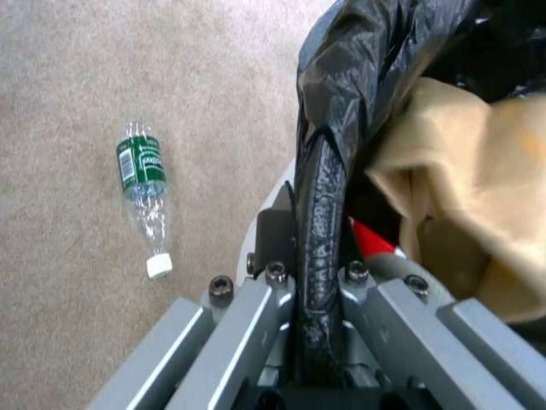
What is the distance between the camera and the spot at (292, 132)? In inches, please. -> About 25.4 in.
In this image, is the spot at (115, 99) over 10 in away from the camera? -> Yes.
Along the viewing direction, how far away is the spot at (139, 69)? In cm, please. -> About 50.0 cm.
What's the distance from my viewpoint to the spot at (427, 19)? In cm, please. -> About 10.3 cm.
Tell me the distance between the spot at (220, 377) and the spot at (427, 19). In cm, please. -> About 11.5 cm.
